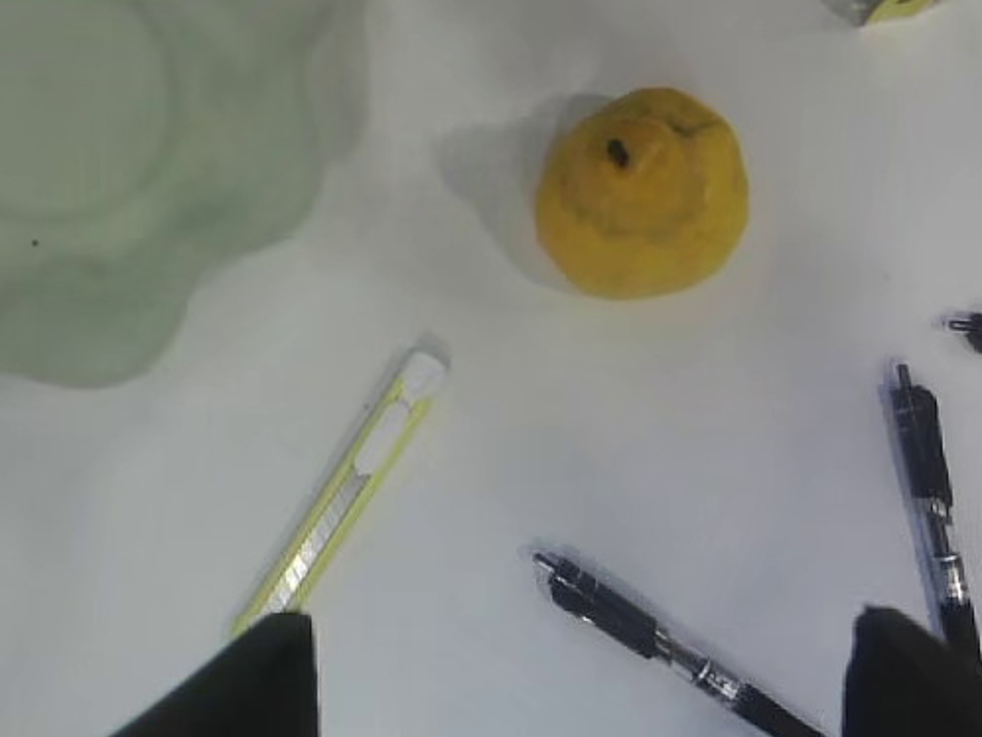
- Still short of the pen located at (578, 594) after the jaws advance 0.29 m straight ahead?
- no
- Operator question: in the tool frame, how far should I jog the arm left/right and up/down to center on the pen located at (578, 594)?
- 0.001 m right, 0.111 m down
